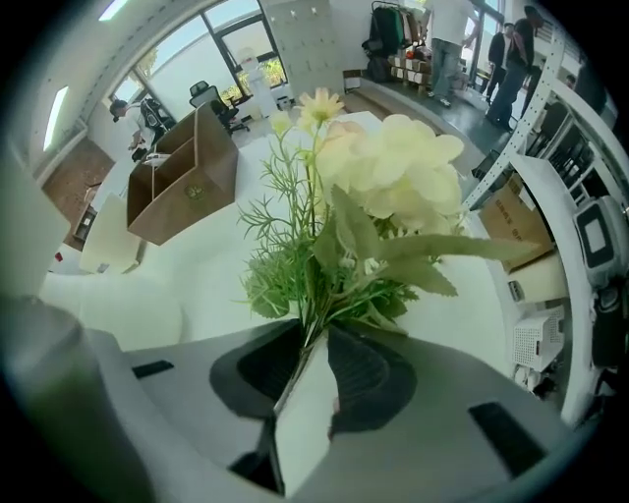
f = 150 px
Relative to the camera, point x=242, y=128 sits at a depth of 79.0 inches.
